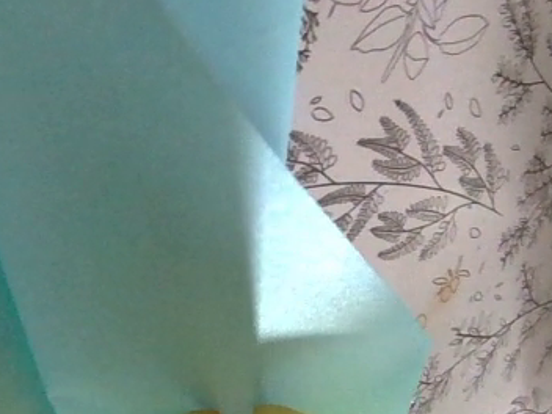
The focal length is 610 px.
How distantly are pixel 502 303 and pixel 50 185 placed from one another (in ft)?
0.533

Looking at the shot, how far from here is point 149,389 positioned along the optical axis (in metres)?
0.097

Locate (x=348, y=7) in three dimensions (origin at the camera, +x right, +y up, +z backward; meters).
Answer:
(0.013, 0.037, -0.116)

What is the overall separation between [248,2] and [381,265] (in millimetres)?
73

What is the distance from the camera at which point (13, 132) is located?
7.7cm

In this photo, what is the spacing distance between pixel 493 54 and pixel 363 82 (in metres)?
0.051

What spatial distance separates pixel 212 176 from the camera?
0.089 metres

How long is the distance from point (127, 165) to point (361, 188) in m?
0.063

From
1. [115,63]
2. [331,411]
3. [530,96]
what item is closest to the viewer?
[115,63]

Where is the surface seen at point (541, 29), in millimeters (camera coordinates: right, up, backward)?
(72, 48, -172)

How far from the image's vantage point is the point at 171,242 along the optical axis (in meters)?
0.090

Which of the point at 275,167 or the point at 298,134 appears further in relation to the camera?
the point at 298,134

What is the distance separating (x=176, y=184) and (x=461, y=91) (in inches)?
3.58

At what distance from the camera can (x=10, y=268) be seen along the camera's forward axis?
0.082 metres

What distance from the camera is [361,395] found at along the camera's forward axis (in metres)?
0.127

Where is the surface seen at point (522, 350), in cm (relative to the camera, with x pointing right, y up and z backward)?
(8.9, -5.2, -22.7)

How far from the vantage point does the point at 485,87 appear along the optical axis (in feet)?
0.523

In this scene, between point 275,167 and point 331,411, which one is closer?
point 275,167

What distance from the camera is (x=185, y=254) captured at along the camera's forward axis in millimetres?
91

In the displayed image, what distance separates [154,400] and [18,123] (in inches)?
1.94

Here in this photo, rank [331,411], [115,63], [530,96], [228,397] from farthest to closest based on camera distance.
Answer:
1. [530,96]
2. [331,411]
3. [228,397]
4. [115,63]

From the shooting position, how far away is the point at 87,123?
0.080 m
